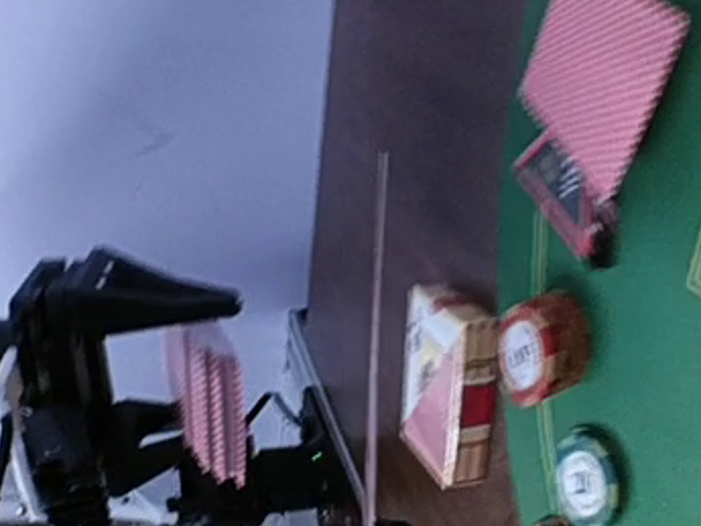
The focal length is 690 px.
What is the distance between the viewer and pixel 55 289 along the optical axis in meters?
0.276

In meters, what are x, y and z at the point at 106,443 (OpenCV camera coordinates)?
(-0.119, 0.091, 0.318)

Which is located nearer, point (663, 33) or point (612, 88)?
point (663, 33)

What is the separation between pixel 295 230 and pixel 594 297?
521mm

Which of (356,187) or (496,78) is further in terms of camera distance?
(356,187)

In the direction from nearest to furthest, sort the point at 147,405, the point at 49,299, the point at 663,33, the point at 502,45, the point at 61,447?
the point at 663,33 < the point at 61,447 < the point at 49,299 < the point at 502,45 < the point at 147,405

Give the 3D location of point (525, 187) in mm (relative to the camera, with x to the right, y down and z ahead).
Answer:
(76, -32, 291)

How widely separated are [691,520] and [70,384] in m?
0.252

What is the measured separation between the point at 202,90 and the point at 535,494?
1.624ft

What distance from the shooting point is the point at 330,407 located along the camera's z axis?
0.637 m

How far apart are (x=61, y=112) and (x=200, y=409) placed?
0.440m

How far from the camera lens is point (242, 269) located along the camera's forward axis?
0.752m

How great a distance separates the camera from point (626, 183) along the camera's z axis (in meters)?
0.223

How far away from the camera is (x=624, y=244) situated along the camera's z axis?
0.747ft

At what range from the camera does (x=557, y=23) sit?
0.246 m

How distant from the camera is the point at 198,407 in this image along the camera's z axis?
29.6 cm

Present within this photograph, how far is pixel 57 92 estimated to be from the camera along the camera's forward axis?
60.6 centimetres

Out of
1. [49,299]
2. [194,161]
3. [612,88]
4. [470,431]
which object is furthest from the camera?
[194,161]

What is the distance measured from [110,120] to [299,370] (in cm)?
33.2

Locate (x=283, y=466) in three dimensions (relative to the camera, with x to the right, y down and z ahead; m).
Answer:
(-0.061, 0.186, 0.612)

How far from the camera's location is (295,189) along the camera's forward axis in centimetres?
71.7

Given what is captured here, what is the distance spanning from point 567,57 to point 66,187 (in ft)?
1.833

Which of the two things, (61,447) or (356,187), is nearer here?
(61,447)
